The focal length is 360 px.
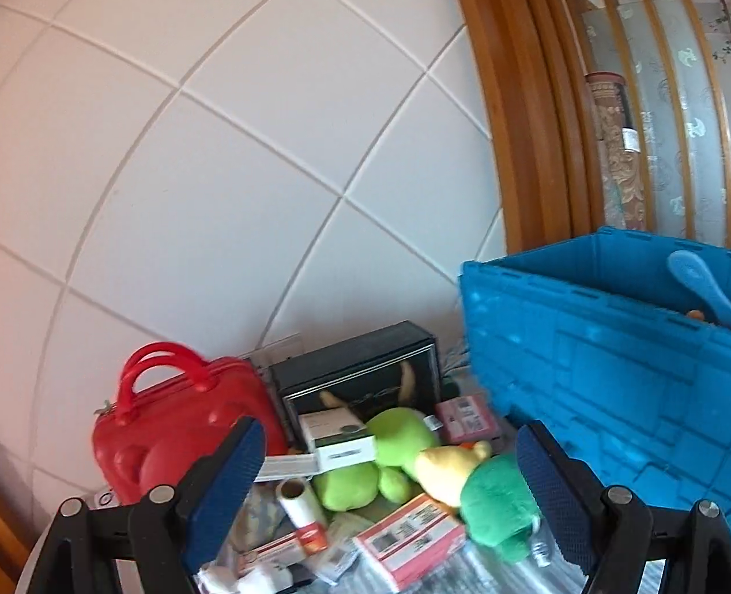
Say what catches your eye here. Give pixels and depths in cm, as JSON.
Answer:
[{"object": "pink-and-white box", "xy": [409, 540], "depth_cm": 34.7}, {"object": "yellow-green plush", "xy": [389, 454], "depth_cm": 46.5}]

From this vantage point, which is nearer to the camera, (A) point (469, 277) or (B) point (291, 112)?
(A) point (469, 277)

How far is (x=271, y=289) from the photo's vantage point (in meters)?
0.691

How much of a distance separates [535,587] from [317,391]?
0.415m

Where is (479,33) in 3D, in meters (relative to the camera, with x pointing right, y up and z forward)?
(0.285, 0.708, 0.710)

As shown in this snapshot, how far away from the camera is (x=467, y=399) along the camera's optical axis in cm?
59.4

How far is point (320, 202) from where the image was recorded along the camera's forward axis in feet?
2.335

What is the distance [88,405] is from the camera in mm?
524

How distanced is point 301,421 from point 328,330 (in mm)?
278

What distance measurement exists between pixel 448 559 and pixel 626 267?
626mm

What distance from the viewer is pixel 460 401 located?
0.593 metres

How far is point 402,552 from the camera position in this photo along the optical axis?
13.04 inches

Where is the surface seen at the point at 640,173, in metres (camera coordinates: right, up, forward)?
(1.061, 0.517, 1.021)

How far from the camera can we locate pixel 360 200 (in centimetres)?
75.4

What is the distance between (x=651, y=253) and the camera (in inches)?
20.22

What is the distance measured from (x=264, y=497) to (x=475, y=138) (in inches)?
37.78

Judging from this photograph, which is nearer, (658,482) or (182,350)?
(658,482)

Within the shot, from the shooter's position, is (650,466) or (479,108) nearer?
(650,466)
